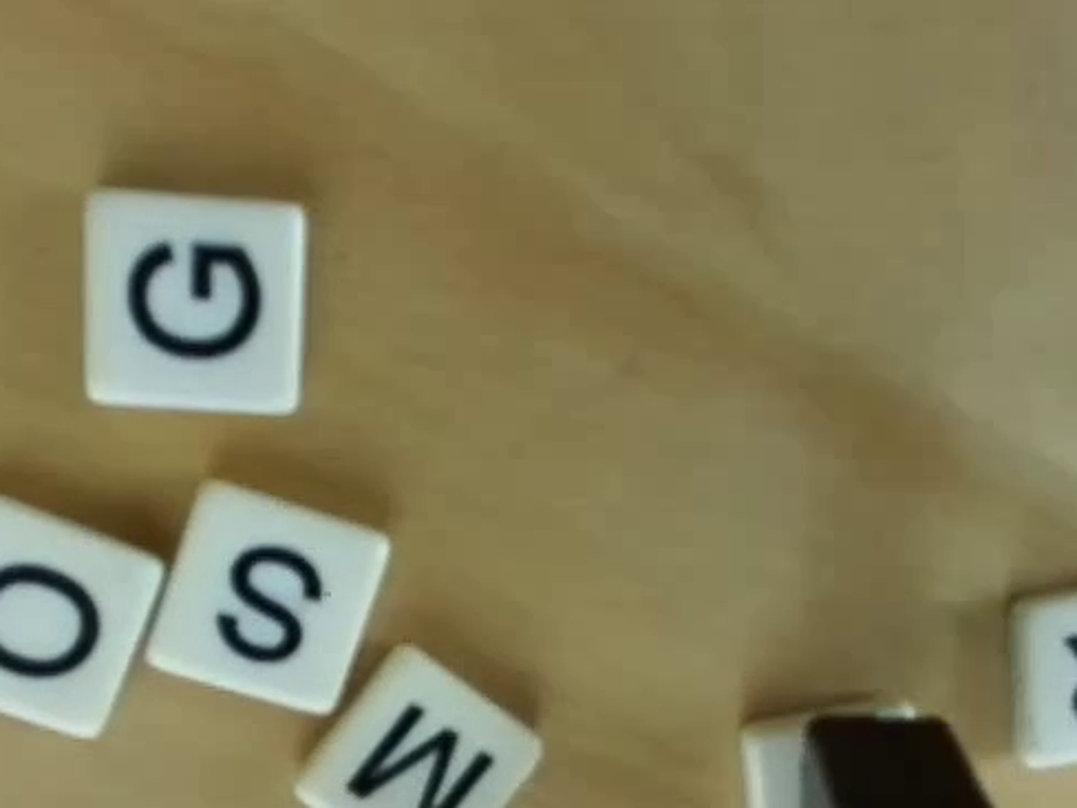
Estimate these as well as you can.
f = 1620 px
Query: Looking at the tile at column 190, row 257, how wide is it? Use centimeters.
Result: roughly 1.9 centimeters
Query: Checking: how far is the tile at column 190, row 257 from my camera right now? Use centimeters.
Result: roughly 14.2 centimeters
